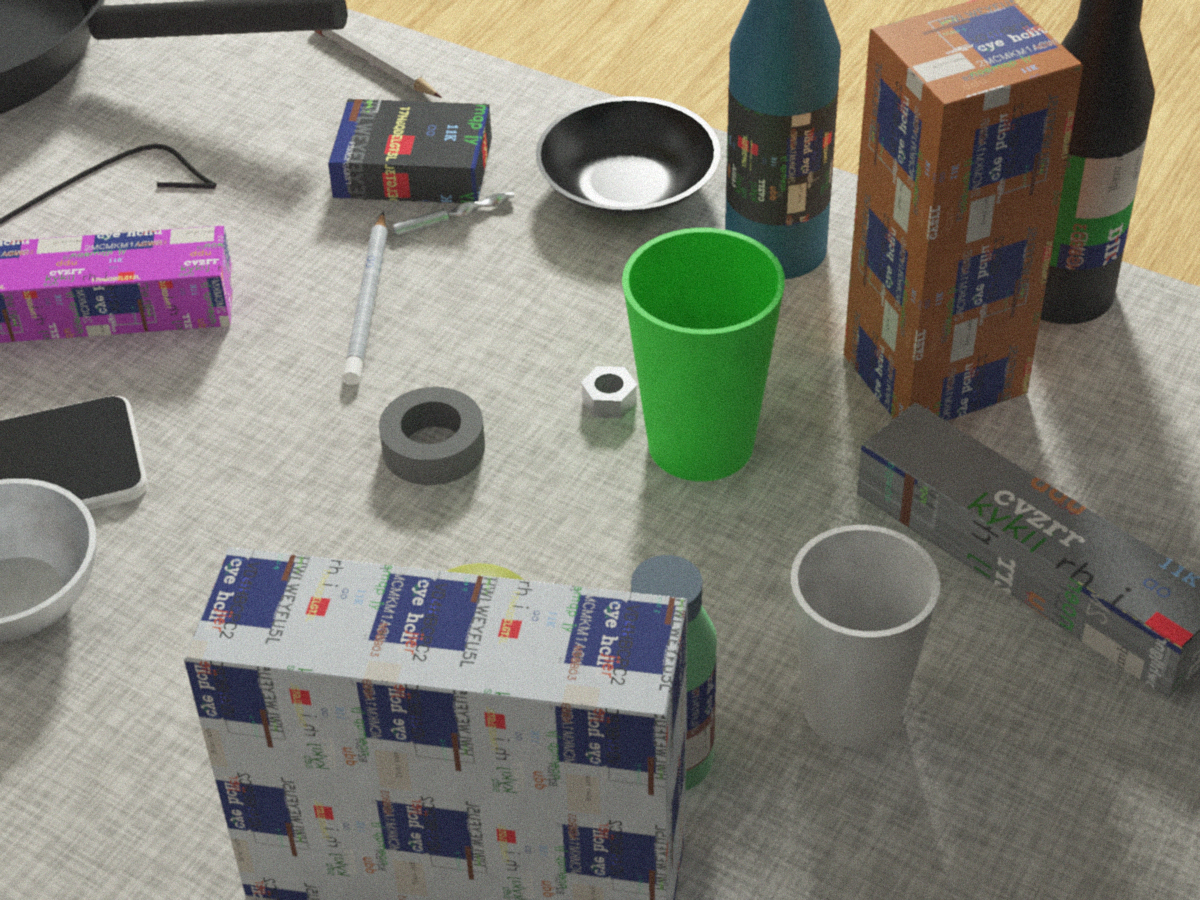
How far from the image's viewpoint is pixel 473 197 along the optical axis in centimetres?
124.6

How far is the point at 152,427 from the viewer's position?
112.2cm

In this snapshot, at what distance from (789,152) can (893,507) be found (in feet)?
0.69

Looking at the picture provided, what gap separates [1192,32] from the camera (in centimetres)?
282.7

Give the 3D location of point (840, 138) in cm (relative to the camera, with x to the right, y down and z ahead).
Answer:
(30.9, -40.1, 267.9)

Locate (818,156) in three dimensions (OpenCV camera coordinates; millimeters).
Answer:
(120, -161, 1141)

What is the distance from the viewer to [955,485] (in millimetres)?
1025

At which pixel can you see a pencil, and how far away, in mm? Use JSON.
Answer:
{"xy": [379, 61], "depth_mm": 1343}

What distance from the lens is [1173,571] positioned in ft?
3.22

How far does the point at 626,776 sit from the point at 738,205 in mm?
458

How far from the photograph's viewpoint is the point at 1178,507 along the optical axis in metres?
1.06

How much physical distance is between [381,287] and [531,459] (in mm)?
167

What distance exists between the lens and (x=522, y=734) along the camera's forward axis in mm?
794

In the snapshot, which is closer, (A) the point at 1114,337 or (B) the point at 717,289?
(B) the point at 717,289

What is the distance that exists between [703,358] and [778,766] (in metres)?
0.20

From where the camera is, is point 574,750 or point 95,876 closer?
point 574,750

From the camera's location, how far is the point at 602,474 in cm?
108.9
